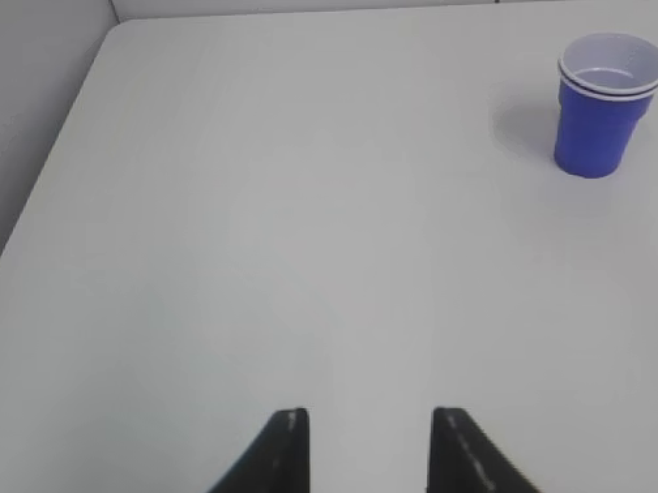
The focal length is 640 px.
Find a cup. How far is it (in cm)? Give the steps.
Position in the image: (612, 73)
Edges: (561, 82), (637, 122)
Size in pixels = sqrt((637 - 561)^2 + (122 - 82)^2) = 86 px
Actual size: about 6.0 cm
Distance from the camera = focal length * actual size / size in pixels = 640 * 6.0 / 86 = 44.7 cm
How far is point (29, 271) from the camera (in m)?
0.467
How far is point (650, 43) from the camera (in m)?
0.463
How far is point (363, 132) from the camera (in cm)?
54.8
